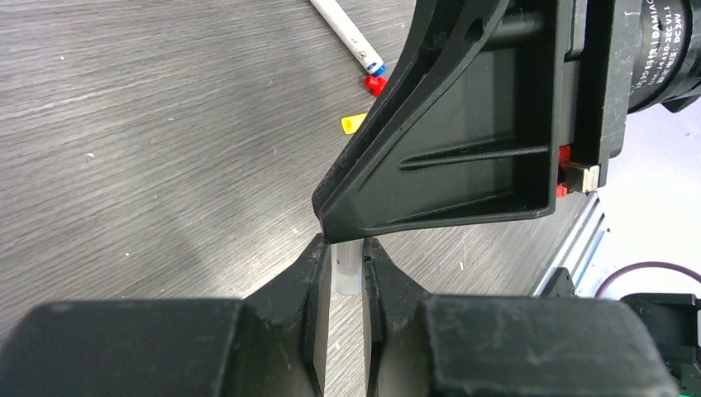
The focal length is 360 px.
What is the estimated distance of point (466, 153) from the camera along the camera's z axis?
0.120m

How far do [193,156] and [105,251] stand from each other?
67 millimetres

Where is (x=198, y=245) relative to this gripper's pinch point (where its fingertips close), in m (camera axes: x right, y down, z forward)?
(-0.084, 0.007, 0.054)

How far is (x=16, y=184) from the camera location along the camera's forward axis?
0.159 metres

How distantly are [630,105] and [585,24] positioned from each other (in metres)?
0.048

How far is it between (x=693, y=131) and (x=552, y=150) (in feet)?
1.798

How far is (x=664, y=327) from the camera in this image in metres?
0.313

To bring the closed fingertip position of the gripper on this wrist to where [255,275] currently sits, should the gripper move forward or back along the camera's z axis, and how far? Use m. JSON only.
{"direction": "forward", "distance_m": 0.072}

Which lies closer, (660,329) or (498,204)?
(498,204)

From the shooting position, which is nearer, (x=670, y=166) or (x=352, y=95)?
(x=352, y=95)

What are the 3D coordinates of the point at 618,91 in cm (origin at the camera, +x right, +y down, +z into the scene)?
(8.3, -3.4, 11.0)

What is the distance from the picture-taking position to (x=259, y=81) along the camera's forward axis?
9.50 inches

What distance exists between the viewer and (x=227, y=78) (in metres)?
0.227

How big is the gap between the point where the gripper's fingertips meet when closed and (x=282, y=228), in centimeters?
9.7

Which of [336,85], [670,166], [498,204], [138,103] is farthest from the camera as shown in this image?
[670,166]

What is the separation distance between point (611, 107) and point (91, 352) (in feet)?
0.454

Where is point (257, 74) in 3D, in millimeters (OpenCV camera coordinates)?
(-63, -85, 241)

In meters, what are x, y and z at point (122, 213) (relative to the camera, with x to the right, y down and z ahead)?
(-0.117, 0.007, 0.182)

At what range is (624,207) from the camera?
58.4cm

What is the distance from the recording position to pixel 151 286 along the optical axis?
186mm

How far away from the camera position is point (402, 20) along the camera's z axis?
34.5 cm

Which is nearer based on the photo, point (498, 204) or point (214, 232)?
point (498, 204)

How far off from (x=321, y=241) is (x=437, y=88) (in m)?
0.065

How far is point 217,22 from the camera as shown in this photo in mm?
228

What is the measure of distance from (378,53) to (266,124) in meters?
0.138

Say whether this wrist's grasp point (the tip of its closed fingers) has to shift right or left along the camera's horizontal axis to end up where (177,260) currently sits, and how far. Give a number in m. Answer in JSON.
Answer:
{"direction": "left", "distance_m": 0.093}

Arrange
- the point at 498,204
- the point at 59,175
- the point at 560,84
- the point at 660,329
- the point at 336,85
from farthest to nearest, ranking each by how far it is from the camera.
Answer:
the point at 660,329, the point at 336,85, the point at 59,175, the point at 498,204, the point at 560,84
